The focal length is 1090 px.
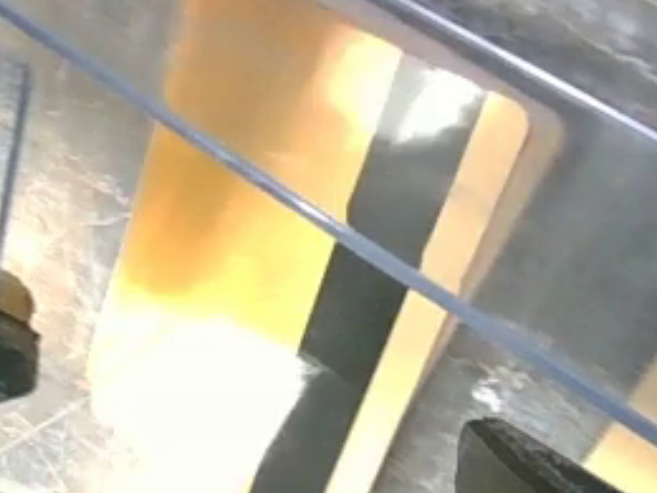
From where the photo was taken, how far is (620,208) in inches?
6.02

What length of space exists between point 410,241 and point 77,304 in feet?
0.259

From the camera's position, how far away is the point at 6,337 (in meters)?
0.159

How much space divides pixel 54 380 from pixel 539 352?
11.1 centimetres

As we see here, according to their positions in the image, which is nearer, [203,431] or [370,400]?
[370,400]

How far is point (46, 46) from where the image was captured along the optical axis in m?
0.198

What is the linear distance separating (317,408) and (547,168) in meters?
0.062

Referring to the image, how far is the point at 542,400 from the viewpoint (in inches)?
6.65

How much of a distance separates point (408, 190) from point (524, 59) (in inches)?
1.06

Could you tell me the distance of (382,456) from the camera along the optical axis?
0.188 meters

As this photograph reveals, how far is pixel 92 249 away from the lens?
0.210 metres

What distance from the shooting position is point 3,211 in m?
0.219

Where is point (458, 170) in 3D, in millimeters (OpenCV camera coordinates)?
(18, -11, 163)

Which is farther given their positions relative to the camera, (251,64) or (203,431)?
(203,431)

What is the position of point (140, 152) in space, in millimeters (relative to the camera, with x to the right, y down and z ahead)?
(-34, -17, 194)

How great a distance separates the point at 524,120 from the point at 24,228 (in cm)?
10.9

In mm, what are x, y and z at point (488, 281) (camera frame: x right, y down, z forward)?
(23, 5, 167)

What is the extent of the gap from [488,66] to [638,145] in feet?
0.074

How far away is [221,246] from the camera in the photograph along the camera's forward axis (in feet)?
0.627

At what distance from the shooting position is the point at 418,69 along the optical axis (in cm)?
16.1
